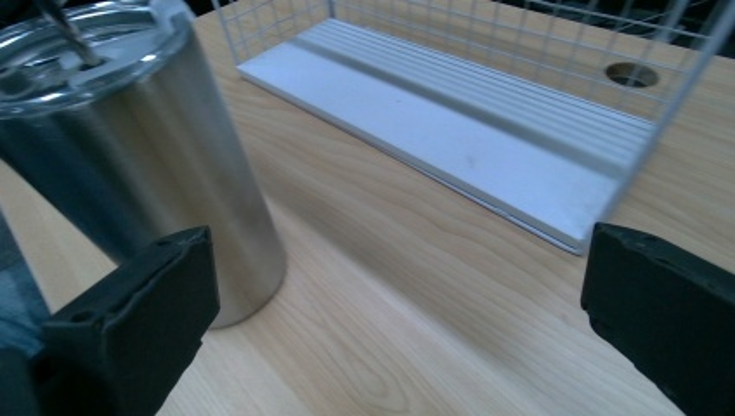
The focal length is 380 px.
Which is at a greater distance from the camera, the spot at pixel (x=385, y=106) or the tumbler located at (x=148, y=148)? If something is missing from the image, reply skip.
The spot at pixel (x=385, y=106).

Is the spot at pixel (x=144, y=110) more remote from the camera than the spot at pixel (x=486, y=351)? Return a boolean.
False

